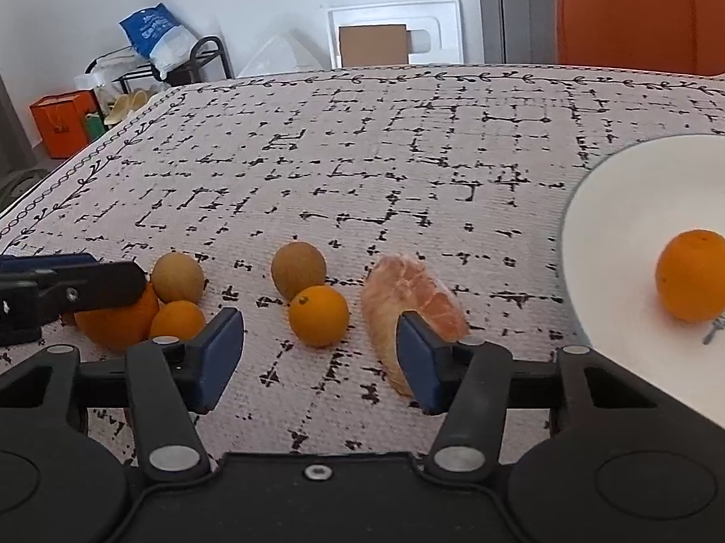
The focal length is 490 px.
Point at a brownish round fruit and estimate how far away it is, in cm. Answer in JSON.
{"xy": [298, 265], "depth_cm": 21.3}
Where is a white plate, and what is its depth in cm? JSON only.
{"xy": [699, 174], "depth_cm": 19.0}
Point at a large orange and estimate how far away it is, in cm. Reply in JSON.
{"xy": [114, 329], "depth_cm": 19.4}
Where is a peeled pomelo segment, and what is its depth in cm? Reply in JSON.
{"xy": [400, 285], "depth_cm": 19.4}
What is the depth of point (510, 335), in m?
0.178
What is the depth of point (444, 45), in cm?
155.3
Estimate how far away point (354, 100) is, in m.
0.399
